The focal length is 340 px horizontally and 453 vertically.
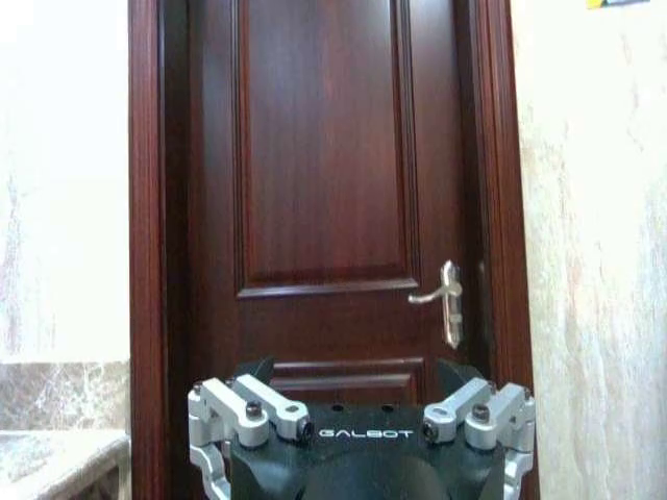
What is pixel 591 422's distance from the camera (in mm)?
655

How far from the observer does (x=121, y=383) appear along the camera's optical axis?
741 millimetres

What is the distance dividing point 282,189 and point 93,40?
53.2 centimetres

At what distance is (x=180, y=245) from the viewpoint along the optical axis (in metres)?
0.819

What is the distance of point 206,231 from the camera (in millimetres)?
855

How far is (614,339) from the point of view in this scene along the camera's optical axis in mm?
658

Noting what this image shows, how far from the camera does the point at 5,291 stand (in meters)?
0.802

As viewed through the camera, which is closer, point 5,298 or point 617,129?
point 617,129

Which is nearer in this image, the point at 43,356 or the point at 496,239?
the point at 496,239

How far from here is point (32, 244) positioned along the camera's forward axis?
2.636 feet

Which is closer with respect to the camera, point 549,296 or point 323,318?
point 549,296

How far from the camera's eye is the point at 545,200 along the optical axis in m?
0.685

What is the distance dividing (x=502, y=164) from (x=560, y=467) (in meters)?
0.461

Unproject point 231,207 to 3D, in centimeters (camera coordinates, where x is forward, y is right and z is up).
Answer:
(85.3, -26.6, 9.1)

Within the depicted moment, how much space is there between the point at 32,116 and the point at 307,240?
2.320ft

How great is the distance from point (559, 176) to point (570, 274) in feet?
0.492

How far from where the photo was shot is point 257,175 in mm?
851

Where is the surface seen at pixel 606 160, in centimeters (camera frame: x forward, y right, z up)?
(67.6, 54.0, 14.3)

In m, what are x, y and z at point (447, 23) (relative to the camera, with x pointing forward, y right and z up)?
(0.813, 0.266, 0.421)

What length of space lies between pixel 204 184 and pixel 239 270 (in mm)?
188

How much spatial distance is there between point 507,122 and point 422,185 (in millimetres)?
203
